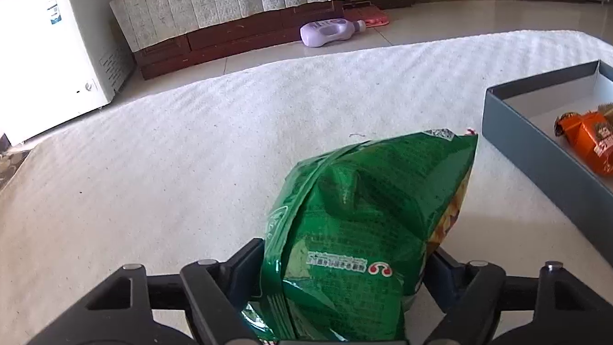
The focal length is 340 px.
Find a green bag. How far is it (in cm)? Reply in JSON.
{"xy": [358, 218], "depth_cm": 10.9}
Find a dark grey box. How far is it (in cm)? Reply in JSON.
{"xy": [612, 210], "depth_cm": 14.4}
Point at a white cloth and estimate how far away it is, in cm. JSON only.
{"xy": [178, 4], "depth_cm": 140.0}
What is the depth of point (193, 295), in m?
0.077
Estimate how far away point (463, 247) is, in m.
0.182
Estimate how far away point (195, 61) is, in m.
1.629
